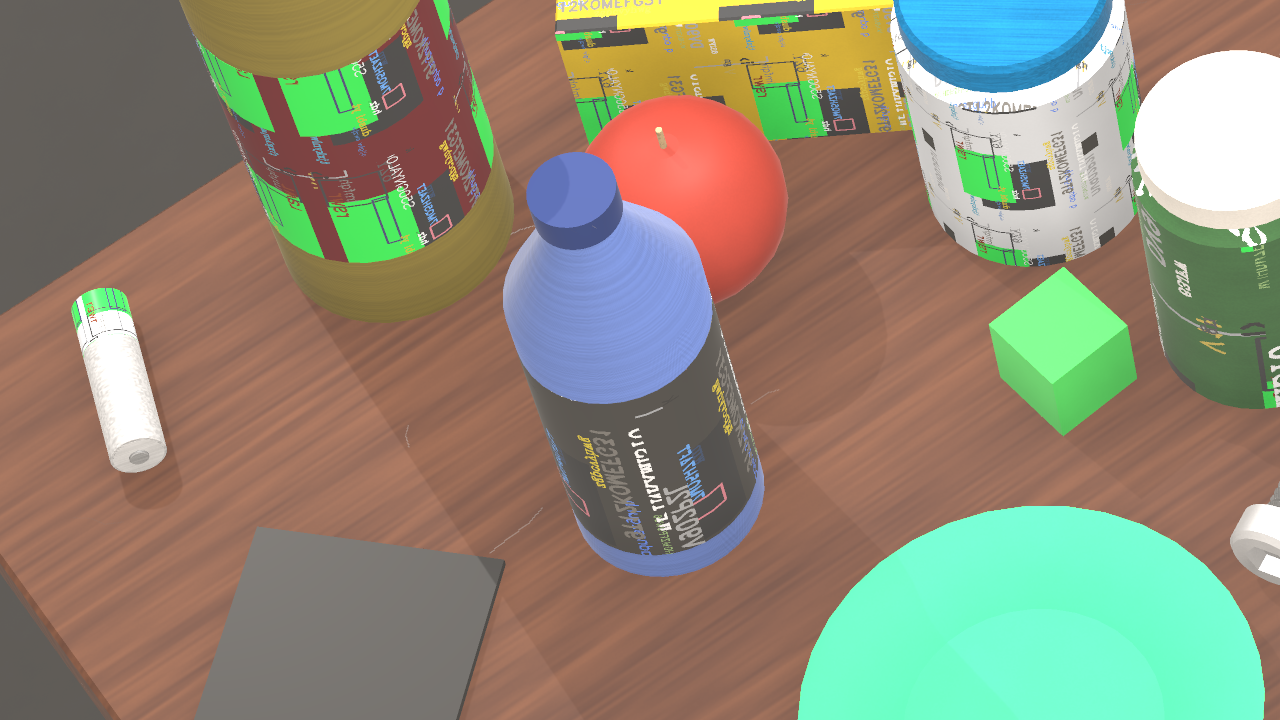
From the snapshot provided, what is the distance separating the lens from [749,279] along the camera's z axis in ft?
6.658

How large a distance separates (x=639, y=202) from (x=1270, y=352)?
9.02 inches

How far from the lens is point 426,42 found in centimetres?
197.1

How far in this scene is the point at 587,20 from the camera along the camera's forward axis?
2.037 meters

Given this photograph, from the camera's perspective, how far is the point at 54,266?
2.608 metres

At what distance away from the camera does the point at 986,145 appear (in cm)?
197.3

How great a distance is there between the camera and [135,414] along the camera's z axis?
6.720ft

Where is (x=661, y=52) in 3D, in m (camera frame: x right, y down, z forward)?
(0.008, -0.111, 2.045)

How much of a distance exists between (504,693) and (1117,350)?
0.246m

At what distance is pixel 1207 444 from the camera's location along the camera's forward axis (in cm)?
198.8

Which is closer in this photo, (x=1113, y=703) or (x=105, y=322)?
(x=1113, y=703)

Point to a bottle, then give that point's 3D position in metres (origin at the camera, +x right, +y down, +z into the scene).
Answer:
[630,375], at (-0.003, 0.005, 1.889)

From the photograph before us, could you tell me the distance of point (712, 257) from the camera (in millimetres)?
2008

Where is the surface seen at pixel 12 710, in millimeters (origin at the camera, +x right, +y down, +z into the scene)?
(-313, 175, 2827)

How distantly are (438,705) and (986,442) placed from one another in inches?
8.45

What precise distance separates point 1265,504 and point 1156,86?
0.148 metres
